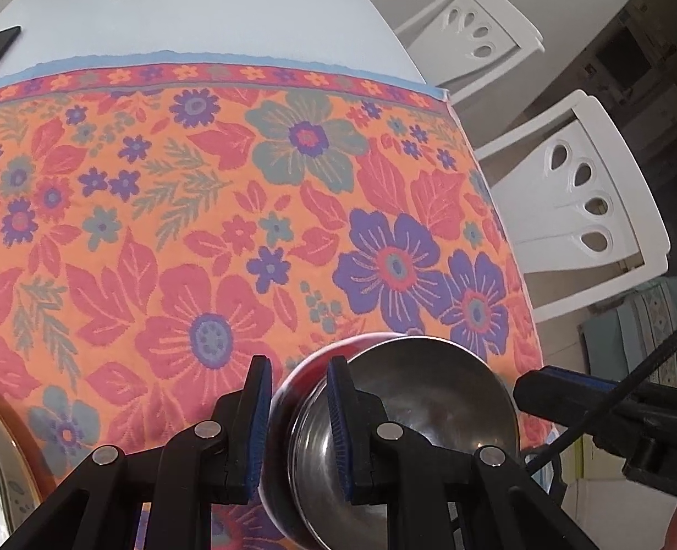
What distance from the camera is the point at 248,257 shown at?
0.24m

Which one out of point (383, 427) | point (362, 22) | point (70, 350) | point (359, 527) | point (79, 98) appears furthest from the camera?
point (362, 22)

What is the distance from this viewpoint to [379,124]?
0.36m

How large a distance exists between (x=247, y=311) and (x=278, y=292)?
0.088 feet

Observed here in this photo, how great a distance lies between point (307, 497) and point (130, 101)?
35.2 cm

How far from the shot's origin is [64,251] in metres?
0.19

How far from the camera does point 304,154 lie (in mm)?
300

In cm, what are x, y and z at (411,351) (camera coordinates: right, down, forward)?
(3.7, 3.8, 16.5)

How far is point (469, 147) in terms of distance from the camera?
409mm

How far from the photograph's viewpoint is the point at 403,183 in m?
0.33

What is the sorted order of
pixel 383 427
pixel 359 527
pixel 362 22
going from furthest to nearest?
1. pixel 362 22
2. pixel 359 527
3. pixel 383 427

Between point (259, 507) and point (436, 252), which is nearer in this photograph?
point (259, 507)

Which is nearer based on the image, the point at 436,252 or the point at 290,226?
the point at 290,226

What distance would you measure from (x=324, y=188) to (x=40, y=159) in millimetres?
267

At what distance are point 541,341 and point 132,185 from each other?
5.797 feet

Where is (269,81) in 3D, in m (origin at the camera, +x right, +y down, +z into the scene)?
(-0.071, -0.216, 0.325)

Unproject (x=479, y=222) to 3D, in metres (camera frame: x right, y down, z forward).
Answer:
(0.158, -0.058, 0.351)

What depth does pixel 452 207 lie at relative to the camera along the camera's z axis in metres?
0.34

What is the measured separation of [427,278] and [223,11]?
0.47 m

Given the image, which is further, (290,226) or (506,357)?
(506,357)

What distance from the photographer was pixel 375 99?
1.228 feet

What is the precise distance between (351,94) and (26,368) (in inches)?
16.50

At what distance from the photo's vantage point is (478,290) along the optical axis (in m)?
0.32
